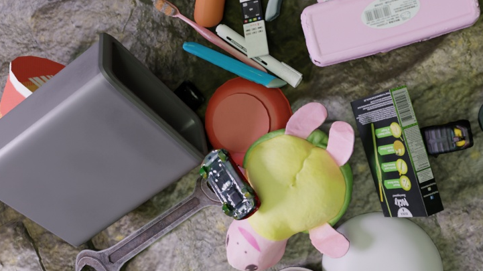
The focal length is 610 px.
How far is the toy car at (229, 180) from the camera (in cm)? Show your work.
Edges: (206, 155), (249, 216)
True size across the view ≈ 8.9 cm
Size in the image = √((249 − 206)² + (216 − 155)²) = 75 px
Depth = focal length × true size ÷ size in the image = 610 × 8.9 ÷ 75 = 72.4 cm
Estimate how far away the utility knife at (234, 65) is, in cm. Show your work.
Edges: (183, 43), (283, 86)
True size across the view ≈ 14.2 cm
Size in the image = √((283 − 183)² + (86 − 43)²) = 109 px
Depth = focal length × true size ÷ size in the image = 610 × 14.2 ÷ 109 = 79.5 cm
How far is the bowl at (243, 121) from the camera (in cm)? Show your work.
Edges: (212, 147), (279, 88)
True size across the view ≈ 11.6 cm
Size in the image = √((279 − 212)² + (147 − 88)²) = 89 px
Depth = focal length × true size ÷ size in the image = 610 × 11.6 ÷ 89 = 79.5 cm
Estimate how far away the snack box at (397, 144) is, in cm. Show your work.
Edges: (378, 94), (415, 217)
True size across the view ≈ 15.2 cm
Size in the image = √((415 − 378)² + (217 − 94)²) = 128 px
Depth = focal length × true size ÷ size in the image = 610 × 15.2 ÷ 128 = 72.4 cm
